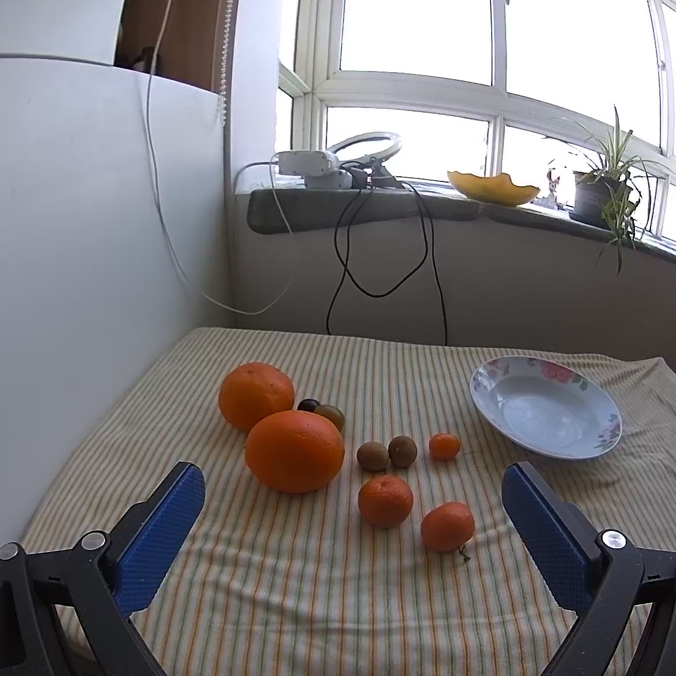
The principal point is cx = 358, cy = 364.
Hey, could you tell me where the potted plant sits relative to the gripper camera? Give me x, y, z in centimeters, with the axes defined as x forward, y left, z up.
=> (48.2, -47.7, 31.0)
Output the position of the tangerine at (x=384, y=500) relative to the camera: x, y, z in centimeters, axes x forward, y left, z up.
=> (22.9, -2.1, -9.5)
